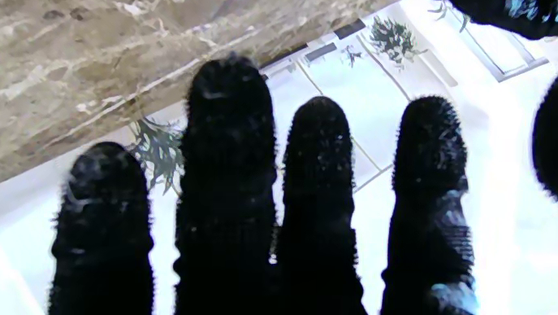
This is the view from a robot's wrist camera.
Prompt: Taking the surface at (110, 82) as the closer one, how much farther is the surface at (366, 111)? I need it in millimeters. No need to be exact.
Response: roughly 191 millimetres

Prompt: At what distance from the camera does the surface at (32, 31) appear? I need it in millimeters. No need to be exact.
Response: roughly 302 millimetres

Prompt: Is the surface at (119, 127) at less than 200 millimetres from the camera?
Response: no

